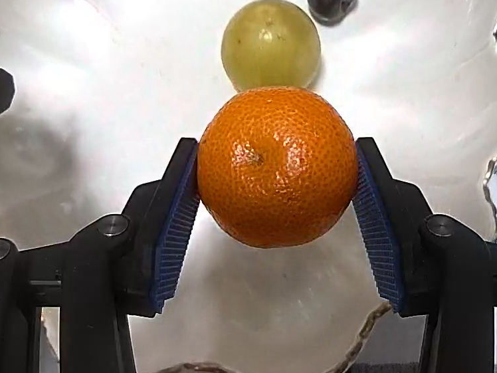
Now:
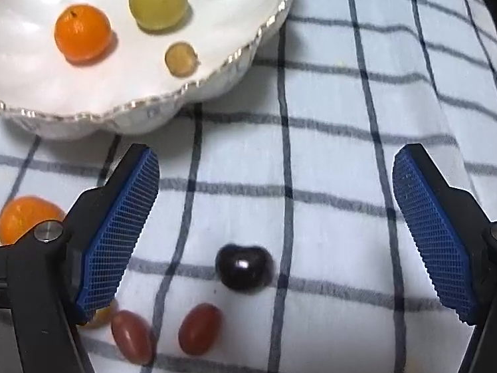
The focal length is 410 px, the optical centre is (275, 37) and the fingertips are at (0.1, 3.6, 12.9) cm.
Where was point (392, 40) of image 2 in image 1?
out of view
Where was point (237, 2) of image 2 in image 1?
[394, 50]
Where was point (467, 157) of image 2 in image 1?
out of view
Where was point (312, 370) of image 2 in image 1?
out of view
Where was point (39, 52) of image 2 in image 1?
[80, 125]
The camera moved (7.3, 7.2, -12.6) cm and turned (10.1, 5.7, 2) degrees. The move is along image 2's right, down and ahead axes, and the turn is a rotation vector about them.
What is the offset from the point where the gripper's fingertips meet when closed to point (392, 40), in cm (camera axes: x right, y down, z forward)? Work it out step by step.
Match in image 1: out of view, so can't triangulate
Depth ≈ 31.6 cm
Right of the camera ≈ 9.3 cm
Down from the camera ≈ 0.2 cm
Offset = (right, down, depth) - fingertips = (9.3, 0.2, 31.6) - (0.1, 3.6, 12.9) = (9.2, -3.4, 18.7) cm
If I closed now, would that point be between the fingertips? no
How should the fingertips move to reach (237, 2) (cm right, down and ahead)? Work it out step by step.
Match in image 1: (394, 50)
Lens distortion: small
Without the rotation = (394, 50) rotated by (-10.1, -5.7, -2) degrees = (354, 119)
Shift in x = 354 - 237 = 117 px
Pixels from centre = 354 - 275 = 79 px
Depth = (focal length · move right - pixels from centre · move ahead) / shift = (410 · 7.3 - 79 · (-12.6)) / 117 = (2993 - (-995.4)) / 117 = 3988.4 / 117 = 34.1 cm
Right of the camera = (x - centre x) · depth / focal length = (237 - 275) · 34.1 / 410 = -3.2 cm
Down from the camera = (y - centre y) · depth / focal length = (2 - 37) · 34.1 / 410 = -2.9 cm
Offset = (right, down, depth) - fingertips = (-3.2, -2.9, 34.1) - (0.1, 3.6, 12.9) = (-3.3, -6.5, 21.2) cm
If I closed now, would that point be between the fingertips? no
